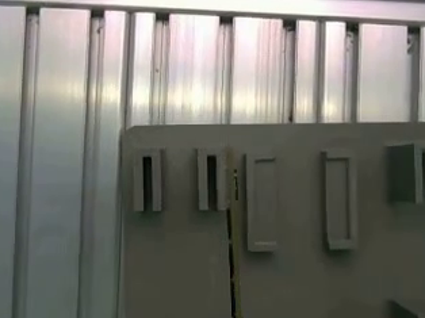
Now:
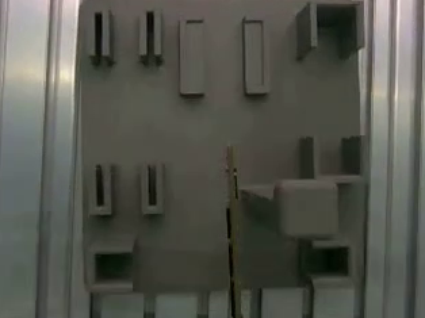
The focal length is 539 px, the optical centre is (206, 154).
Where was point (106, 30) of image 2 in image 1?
[156, 178]
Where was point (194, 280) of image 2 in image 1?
out of view
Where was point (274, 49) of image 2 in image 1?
[359, 188]
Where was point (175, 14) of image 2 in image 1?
[239, 147]
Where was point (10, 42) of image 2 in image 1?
[36, 180]
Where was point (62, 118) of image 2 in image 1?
[101, 273]
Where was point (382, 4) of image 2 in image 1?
out of view
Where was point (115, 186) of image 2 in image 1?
out of view
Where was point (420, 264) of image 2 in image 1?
out of view
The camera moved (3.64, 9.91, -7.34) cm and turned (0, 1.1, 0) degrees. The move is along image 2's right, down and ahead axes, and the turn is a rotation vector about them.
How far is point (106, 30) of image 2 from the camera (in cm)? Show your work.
Match in image 1: (156, 178)
Lens distortion: small
With the camera's turn undone = (156, 178) rotated by (0, -1.1, 0) degrees = (146, 178)
Disparity in y = 178 - 30 = 148 px
Pixels from centre = 178 - 154 = 24 px
Depth = (focal length * move down - pixels from centre * move ahead) / disparity = (539 * 9.91 - 24 * (-7.34)) / 148 = (5341.49 - (-176.16)) / 148 = 5517.65 / 148 = 37.3 cm
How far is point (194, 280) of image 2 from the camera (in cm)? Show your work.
Match in image 1: out of view, so can't triangulate
Estimated depth: about 39.5 cm
